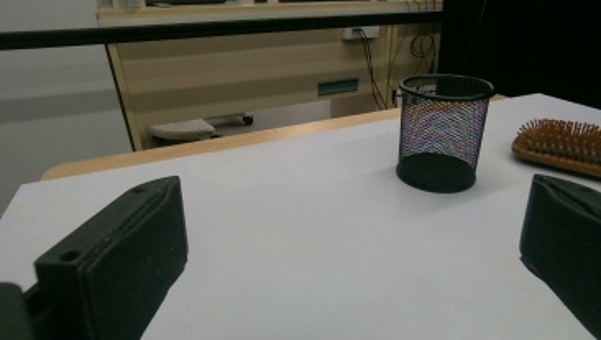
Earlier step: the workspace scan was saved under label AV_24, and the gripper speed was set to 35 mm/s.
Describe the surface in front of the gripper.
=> A white-covered tabletop.
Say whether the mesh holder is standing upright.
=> Yes, the mesh holder is standing upright.
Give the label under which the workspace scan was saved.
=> The workspace scan was saved under label AV_24.
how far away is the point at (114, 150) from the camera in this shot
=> approximately 54 inches
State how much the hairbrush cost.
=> I can't tell the hairbrush's price from the photo.
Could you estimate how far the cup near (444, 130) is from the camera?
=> approximately 13 inches
